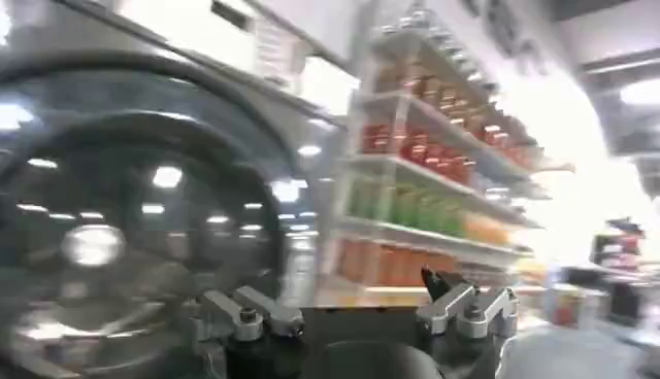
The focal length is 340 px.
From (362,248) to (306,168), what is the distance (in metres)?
1.197

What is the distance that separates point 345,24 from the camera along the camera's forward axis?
6.075 ft

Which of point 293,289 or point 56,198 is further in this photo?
point 293,289

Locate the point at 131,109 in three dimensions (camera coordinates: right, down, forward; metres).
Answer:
(-0.269, -0.115, 0.449)

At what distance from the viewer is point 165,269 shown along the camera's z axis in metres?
0.504

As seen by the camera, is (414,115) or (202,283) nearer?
(202,283)

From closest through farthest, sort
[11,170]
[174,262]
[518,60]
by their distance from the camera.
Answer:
[11,170]
[174,262]
[518,60]

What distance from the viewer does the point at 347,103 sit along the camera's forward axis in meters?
0.669

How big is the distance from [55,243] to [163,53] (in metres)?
0.283

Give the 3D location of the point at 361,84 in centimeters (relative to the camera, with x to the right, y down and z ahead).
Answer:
(14.7, -59.8, 183.2)

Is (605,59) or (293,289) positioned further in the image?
(605,59)

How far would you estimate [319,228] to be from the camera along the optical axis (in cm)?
64.3

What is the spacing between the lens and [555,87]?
4070 mm

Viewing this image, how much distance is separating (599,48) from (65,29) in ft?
18.185

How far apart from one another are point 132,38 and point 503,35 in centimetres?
351.2

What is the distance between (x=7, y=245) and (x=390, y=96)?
1.521 metres

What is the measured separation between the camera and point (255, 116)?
0.549 meters

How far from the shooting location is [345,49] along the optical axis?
186.3 cm

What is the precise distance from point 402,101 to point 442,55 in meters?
0.375

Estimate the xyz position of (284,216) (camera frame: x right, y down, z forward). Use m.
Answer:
(-0.086, 0.035, 0.592)

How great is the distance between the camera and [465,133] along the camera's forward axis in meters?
1.983

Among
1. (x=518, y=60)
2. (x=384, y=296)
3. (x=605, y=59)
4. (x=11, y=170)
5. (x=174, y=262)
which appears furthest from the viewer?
(x=605, y=59)

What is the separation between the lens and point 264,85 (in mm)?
553
